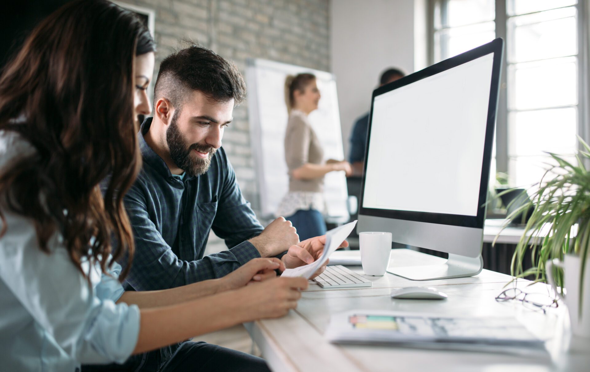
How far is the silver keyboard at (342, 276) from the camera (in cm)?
92.9
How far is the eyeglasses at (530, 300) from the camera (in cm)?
75.6
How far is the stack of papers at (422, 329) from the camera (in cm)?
53.8
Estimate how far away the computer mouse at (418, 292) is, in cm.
75.4
